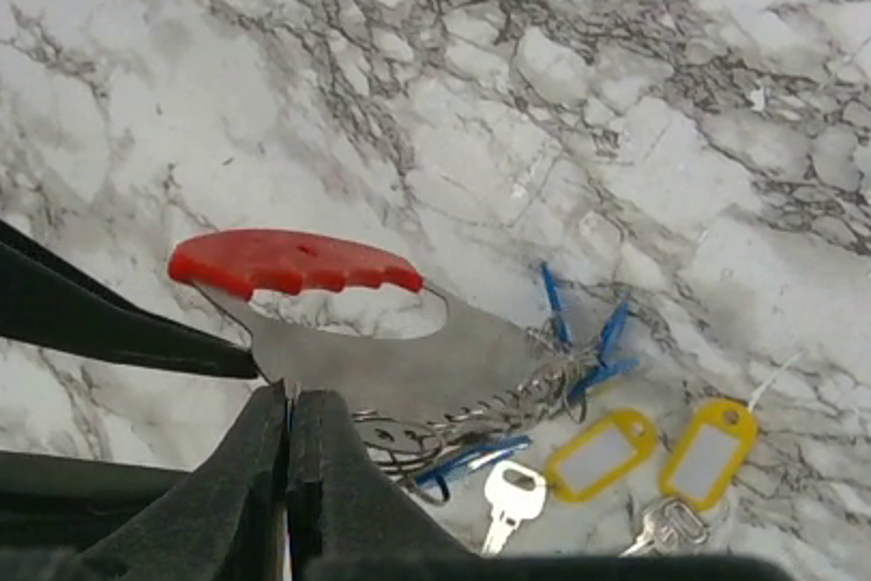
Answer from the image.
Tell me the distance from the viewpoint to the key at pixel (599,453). The camera is separated from the key at pixel (599,453) by 34.0 centimetres.
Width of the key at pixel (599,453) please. The real-world width of the key at pixel (599,453) is close to 2.3 centimetres.
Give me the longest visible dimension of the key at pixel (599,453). The object referred to as the key at pixel (599,453) is roughly 4.8 centimetres long.
